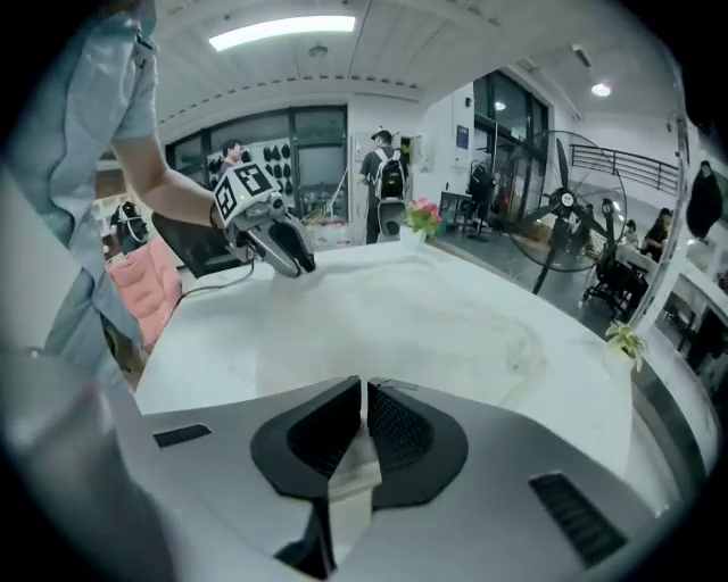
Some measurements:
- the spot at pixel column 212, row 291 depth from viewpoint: 1.0 feet
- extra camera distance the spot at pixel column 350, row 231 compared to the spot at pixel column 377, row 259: 7.1 feet
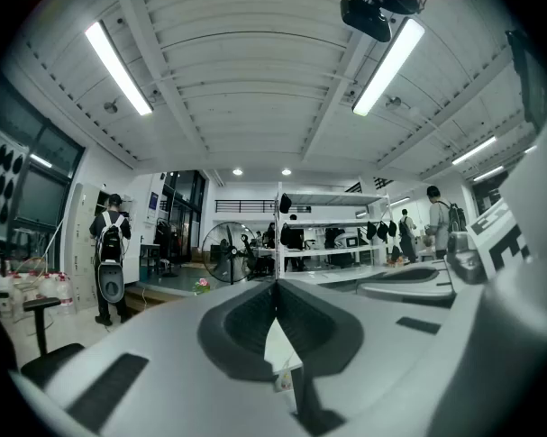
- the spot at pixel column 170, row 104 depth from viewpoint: 3.6 feet
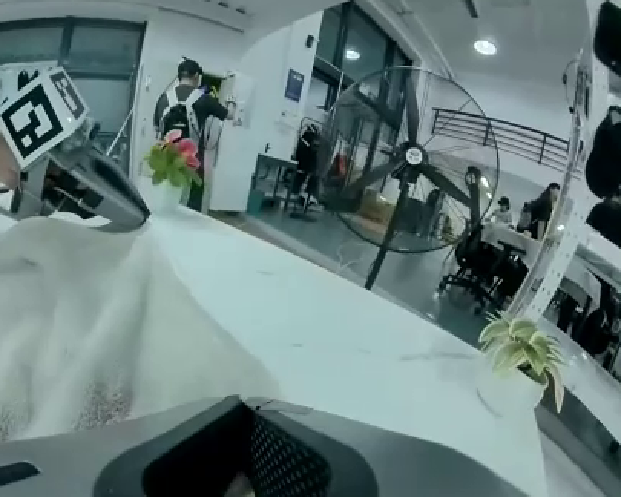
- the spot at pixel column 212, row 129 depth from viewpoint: 7.8 feet
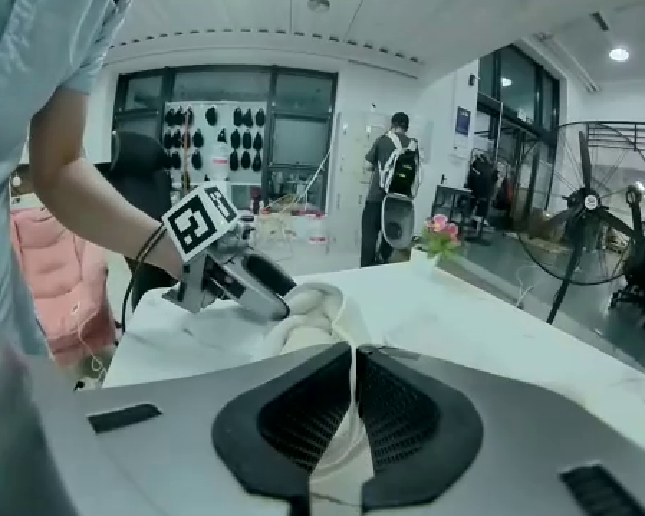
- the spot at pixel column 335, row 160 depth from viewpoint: 8.3 feet
